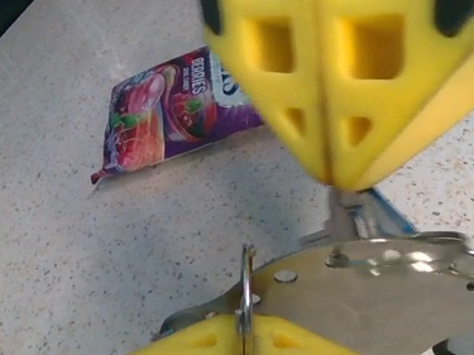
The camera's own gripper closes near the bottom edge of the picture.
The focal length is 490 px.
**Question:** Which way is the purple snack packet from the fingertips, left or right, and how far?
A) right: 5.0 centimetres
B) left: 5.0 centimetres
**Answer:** B

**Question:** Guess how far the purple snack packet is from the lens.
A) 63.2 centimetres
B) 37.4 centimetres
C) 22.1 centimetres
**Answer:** B

